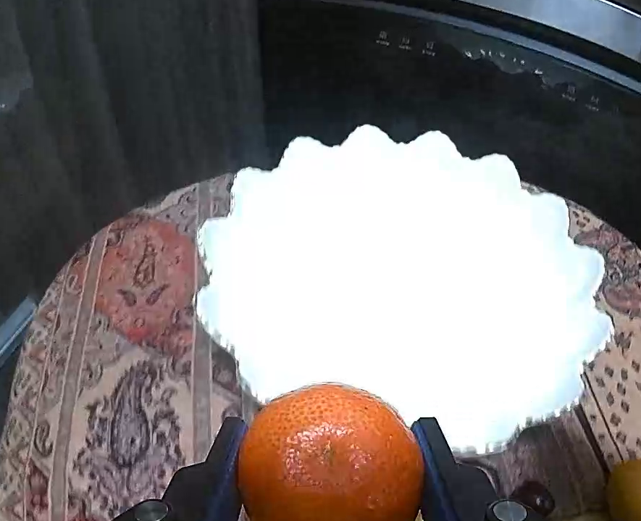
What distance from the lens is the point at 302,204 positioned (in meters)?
0.366

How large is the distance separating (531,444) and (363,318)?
0.501ft

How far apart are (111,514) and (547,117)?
54.2 cm

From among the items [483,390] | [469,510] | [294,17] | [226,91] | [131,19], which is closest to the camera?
[469,510]

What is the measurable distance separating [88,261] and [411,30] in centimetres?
41.2

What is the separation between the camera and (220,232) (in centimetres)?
30.7

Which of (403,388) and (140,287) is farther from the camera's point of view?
(140,287)

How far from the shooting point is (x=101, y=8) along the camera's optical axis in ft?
1.182

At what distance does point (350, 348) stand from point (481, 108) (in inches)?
13.15

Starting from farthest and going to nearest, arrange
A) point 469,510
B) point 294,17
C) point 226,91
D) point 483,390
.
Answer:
1. point 226,91
2. point 294,17
3. point 483,390
4. point 469,510

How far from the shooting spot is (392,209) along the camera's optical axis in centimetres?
38.6

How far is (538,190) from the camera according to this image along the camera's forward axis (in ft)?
1.464

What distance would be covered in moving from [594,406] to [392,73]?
416 mm

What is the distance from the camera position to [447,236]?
1.229 ft

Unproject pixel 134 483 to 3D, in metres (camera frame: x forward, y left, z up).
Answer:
(0.239, 0.120, -0.138)

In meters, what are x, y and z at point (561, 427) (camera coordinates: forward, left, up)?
(0.265, -0.171, -0.113)

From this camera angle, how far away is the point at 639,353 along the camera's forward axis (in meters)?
0.302

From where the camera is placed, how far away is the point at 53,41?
330mm

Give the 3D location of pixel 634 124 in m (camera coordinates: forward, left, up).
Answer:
(0.376, -0.333, 0.158)

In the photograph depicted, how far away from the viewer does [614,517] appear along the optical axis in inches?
8.02

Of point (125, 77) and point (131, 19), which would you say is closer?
point (131, 19)

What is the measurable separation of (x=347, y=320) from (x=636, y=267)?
12.04 inches

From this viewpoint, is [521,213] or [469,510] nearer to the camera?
[469,510]
